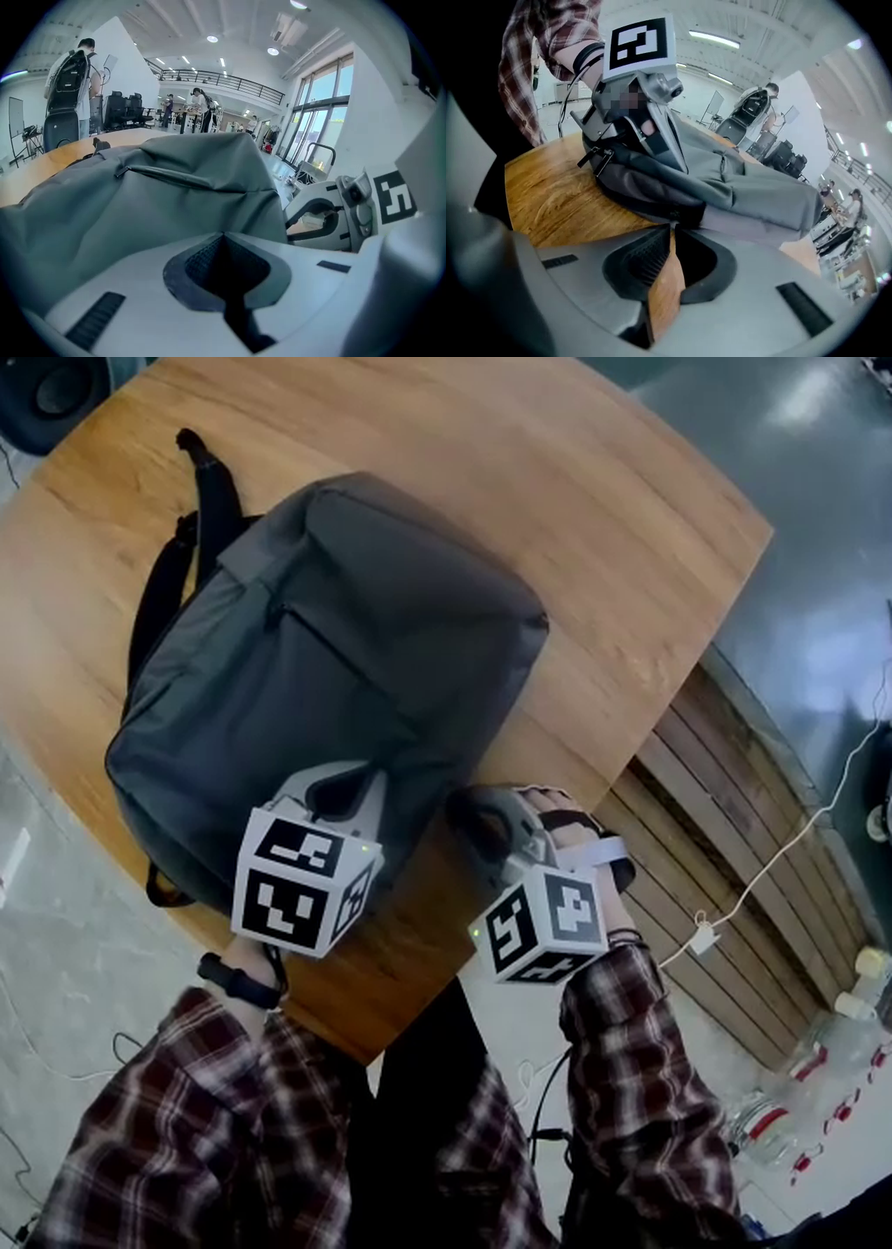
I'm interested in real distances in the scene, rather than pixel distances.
The segment joining the point at 228,91 and the point at 287,150 has a length of 13.8 feet.
The distance from the camera to the point at 287,150 is 13.4 feet.
The camera is separated from the point at 228,91 by 14.7 feet.
The point at 288,139 lies at a distance from the point at 303,142 of about 3.8 feet.
